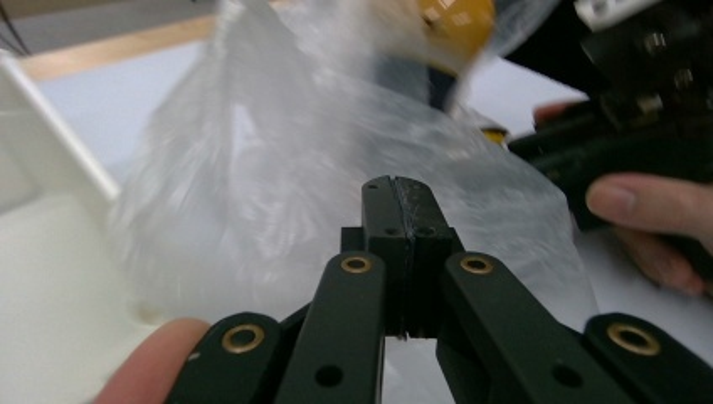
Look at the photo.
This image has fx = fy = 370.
### Which of these is closer to the viewer: the spot at pixel (453, 364) or the spot at pixel (675, 162)?
(A) the spot at pixel (675, 162)
(B) the spot at pixel (453, 364)
(B) the spot at pixel (453, 364)

### Which is the more faraway one, the spot at pixel (629, 223) or the spot at pixel (158, 42)?
(A) the spot at pixel (158, 42)
(B) the spot at pixel (629, 223)
(A) the spot at pixel (158, 42)

### At what distance from the camera does the spot at pixel (517, 244) appear?
(A) 12 inches
(B) 5 inches
(C) 19 inches
(D) 7 inches
(D) 7 inches

